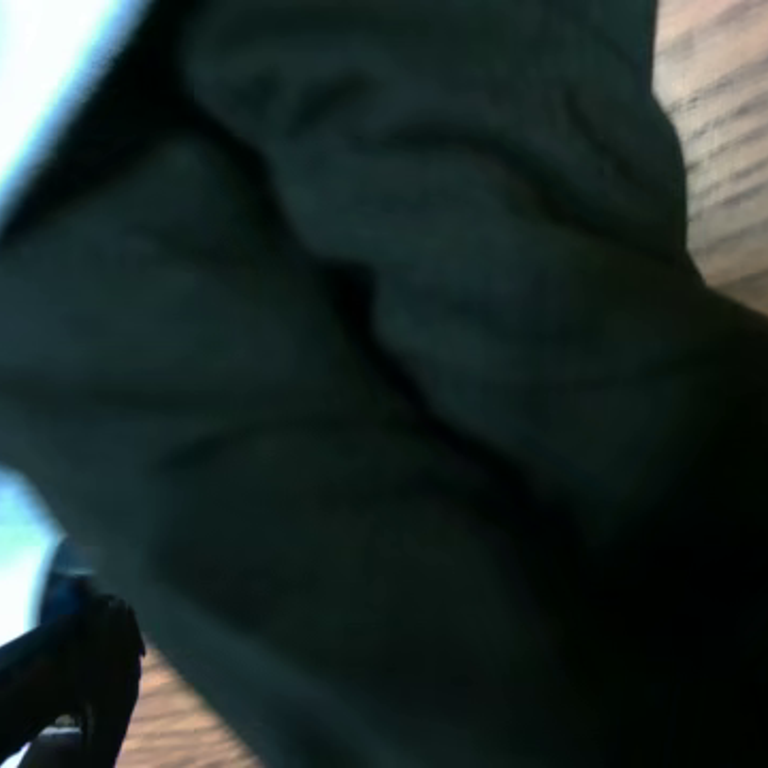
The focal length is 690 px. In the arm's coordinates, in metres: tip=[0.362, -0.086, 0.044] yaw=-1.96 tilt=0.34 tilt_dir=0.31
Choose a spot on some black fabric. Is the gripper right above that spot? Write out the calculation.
Black fabric: at (474, 491)
Spot straight below the gripper: (493, 559)
Offset right in the image ≈ -0.005 m
Offset up in the image ≈ 0.009 m
Image right, in the arm's axes = (cos(yaw), sin(yaw)) = (cos(-1.96), sin(-1.96)) = (-0.379, -0.925)
Image up, in the arm's axes = (-sin(yaw), cos(yaw)) = (0.925, -0.379)
Move = offset right × image right + offset up × image up = -0.005 × (-0.379, -0.925) + 0.009 × (0.925, -0.379) = (0.010, 0.001) m
Goal = tip + move = (0.362, -0.086) + (0.010, 0.001) = (0.372, -0.085) m
Length of the move = √(0.010² + 0.001²) = 0.010 m
Lined up (within 0.02 m)? 0.010 < 0.02, so yes
